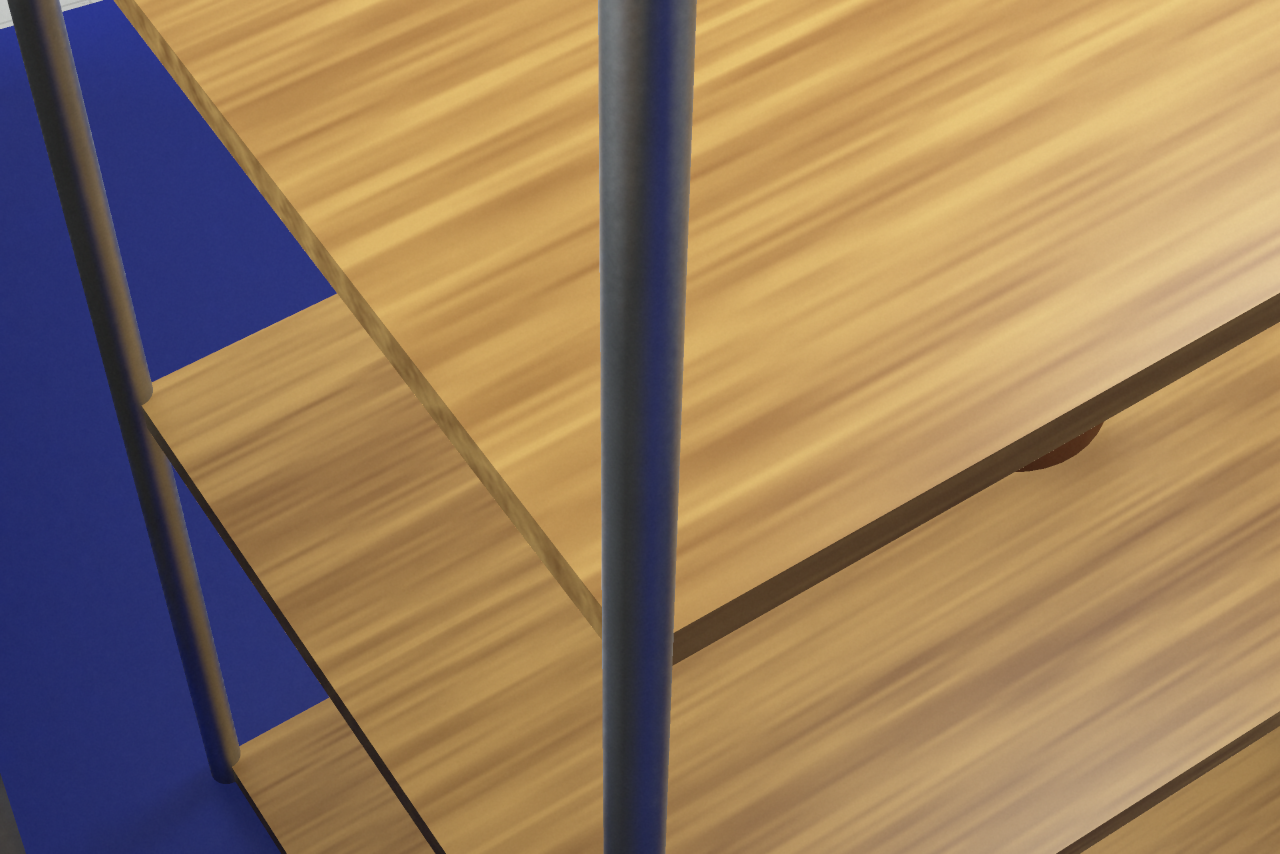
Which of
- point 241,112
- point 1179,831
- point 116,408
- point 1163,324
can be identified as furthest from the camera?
point 1179,831

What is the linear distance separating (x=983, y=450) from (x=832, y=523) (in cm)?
3.2

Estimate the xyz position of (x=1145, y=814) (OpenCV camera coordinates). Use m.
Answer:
(0.177, 0.136, 0.875)

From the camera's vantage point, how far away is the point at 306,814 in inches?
34.32

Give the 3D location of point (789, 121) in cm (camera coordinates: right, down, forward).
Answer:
(3.0, -6.0, 49.3)

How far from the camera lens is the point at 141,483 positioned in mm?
744

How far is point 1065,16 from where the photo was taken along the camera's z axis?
51.1 cm

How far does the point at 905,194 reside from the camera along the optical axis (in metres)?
0.481

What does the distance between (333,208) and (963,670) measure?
10.16 inches

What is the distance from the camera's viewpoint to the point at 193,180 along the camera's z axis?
3.490 feet

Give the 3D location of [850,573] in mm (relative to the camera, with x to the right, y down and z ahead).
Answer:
(57, 40, 681)

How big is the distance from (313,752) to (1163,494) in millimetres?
337

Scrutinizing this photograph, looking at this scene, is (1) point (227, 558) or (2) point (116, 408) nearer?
(2) point (116, 408)

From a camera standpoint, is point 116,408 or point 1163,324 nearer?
point 1163,324

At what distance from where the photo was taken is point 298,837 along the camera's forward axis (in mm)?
866

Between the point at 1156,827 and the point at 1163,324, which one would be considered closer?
the point at 1163,324

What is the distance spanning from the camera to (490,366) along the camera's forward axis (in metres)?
0.455

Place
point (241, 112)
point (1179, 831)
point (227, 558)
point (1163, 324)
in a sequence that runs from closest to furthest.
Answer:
point (1163, 324)
point (241, 112)
point (1179, 831)
point (227, 558)

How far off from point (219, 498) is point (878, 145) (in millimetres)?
273

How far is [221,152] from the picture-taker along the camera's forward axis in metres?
1.074

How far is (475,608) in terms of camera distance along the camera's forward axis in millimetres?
674

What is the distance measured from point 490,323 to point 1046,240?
107mm

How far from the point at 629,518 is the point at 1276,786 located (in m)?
0.564
